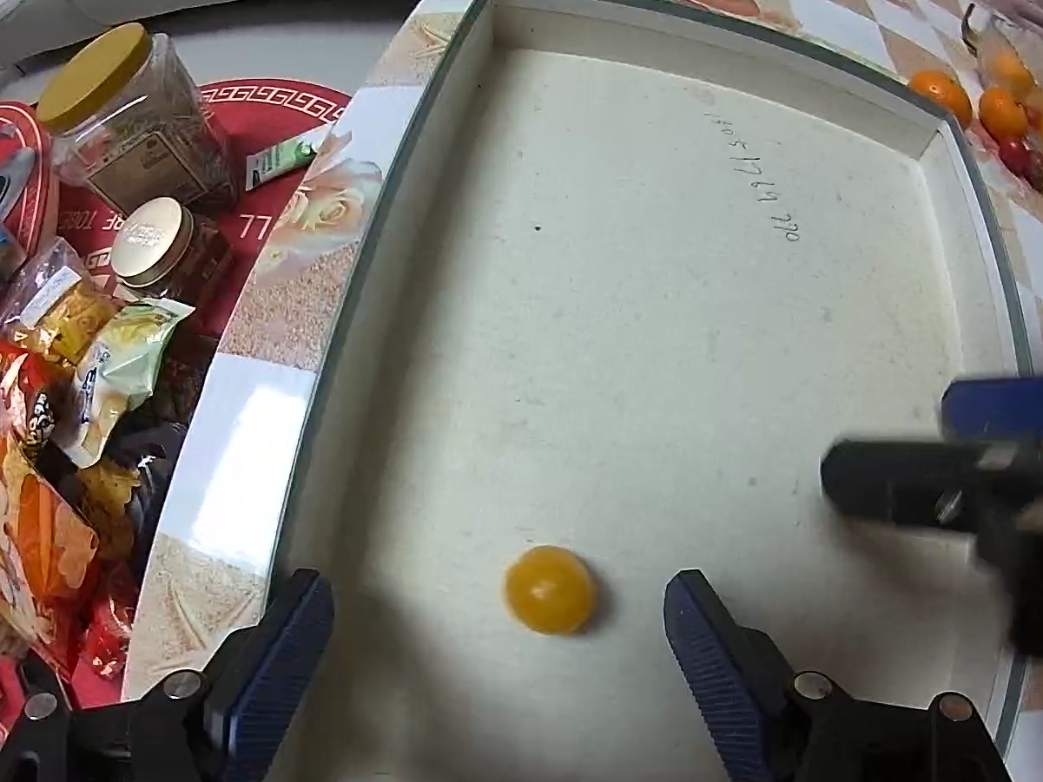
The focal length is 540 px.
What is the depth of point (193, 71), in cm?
96.3
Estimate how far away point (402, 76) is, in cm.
18.7
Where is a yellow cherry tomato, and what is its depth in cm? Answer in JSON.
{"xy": [547, 583], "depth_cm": 11.6}
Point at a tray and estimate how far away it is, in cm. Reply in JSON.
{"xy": [663, 250], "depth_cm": 15.4}
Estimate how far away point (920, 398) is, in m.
0.140
